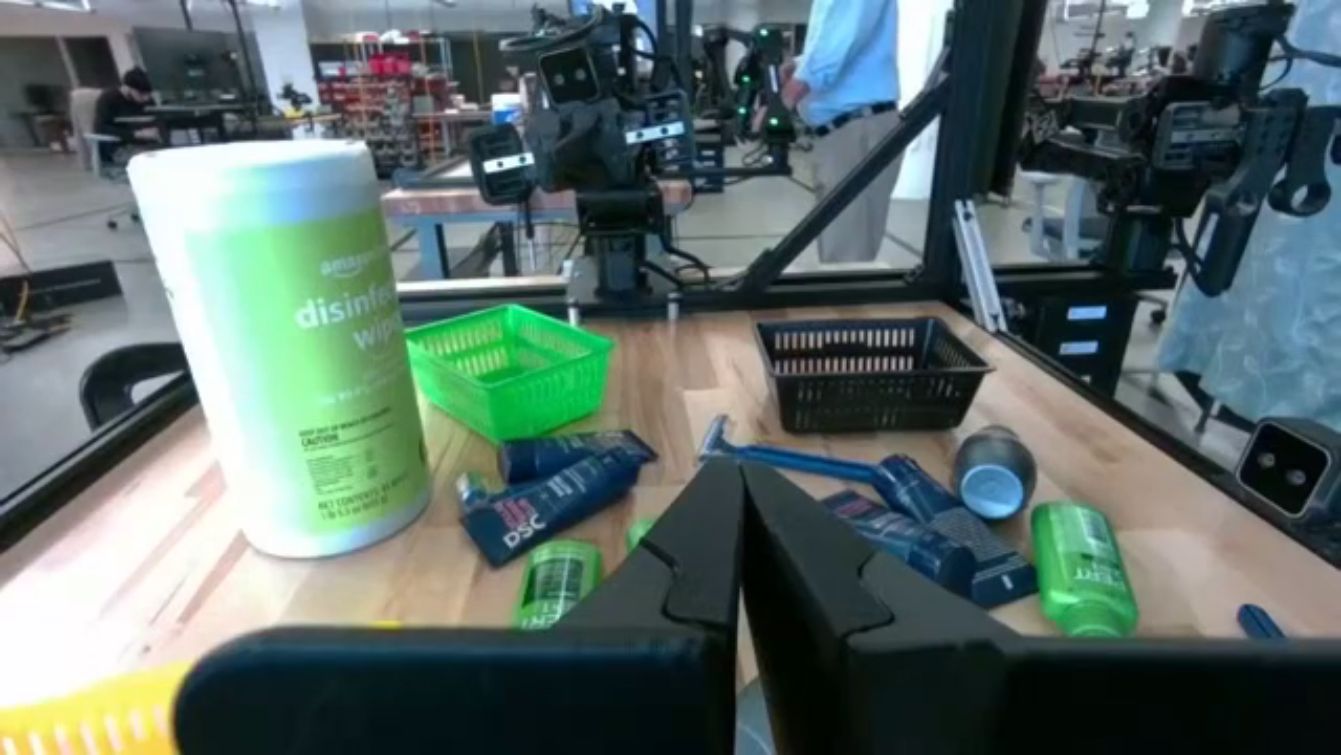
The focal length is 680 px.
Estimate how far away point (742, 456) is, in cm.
47.6
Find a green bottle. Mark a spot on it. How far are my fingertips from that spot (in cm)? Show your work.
Where the fingertips would meet: pixel (737, 503), depth ≈ 11.0 cm
Green bottle: pixel (1086, 598), depth ≈ 30.9 cm
Forward = object depth - fingertip depth = 30.9 - 11.0 = 19.9 cm
Right of the fingertips ≈ 17.9 cm
Down from the fingertips ≈ 7.9 cm
Straight-line distance = √(forward² + right² + down²) = √(19.9² + 17.9² + 7.9²) = 27.9 cm
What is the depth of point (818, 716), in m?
0.066
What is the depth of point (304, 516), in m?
0.370
